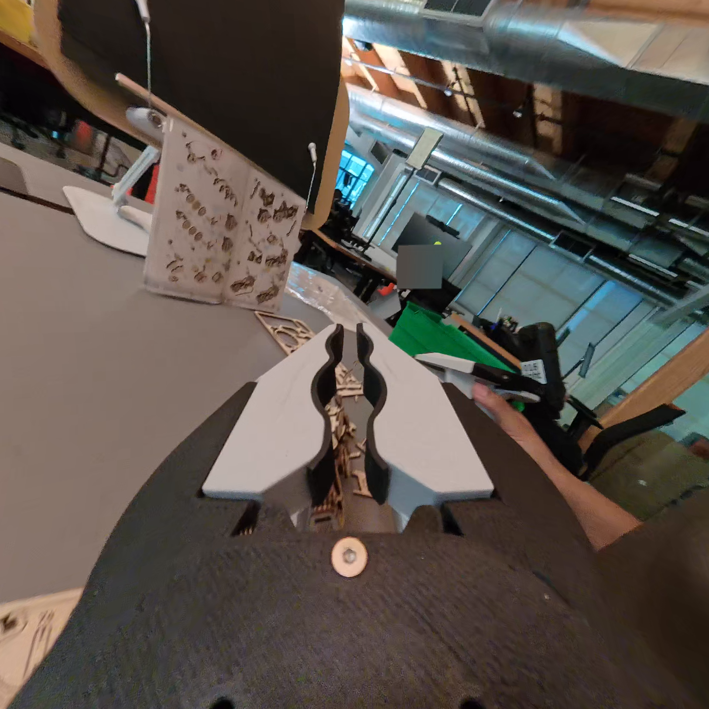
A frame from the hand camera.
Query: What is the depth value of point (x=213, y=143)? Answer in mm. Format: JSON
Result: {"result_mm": 305}
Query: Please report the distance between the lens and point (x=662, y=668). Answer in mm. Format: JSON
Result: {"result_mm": 199}
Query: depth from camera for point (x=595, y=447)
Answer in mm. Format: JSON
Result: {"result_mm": 1878}
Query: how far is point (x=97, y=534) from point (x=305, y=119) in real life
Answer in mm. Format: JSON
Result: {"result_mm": 491}
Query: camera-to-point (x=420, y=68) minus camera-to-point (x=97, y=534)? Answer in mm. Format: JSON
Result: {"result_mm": 4430}
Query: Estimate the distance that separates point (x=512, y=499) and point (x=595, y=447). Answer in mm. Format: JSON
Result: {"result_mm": 2411}
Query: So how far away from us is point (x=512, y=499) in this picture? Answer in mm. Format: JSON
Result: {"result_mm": 63}
